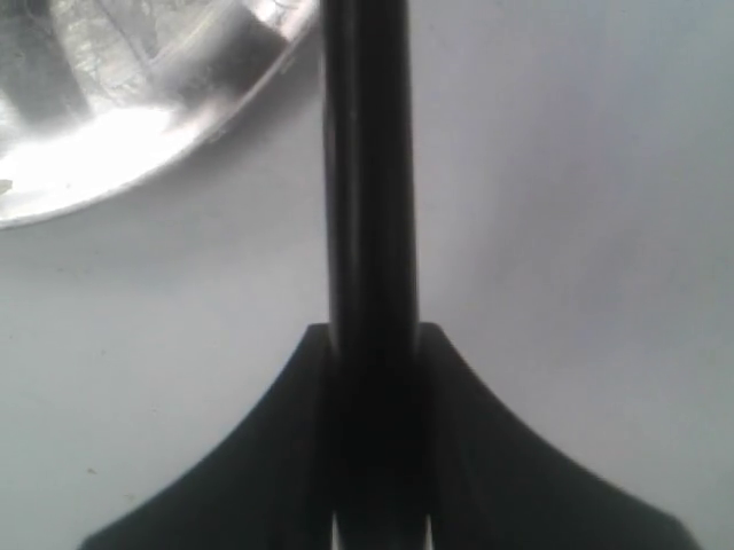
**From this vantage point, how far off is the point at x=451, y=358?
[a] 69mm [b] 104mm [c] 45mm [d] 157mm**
[b]

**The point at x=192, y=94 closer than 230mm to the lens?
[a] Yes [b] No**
[a]

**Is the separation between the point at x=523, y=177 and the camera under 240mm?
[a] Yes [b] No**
[a]

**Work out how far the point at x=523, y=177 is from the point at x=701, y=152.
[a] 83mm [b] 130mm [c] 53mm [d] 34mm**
[c]

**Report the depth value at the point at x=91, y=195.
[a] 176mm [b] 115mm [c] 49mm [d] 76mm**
[a]

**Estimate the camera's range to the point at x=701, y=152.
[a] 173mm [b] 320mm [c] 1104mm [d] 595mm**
[a]

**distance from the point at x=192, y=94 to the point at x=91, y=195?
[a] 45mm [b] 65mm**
[a]

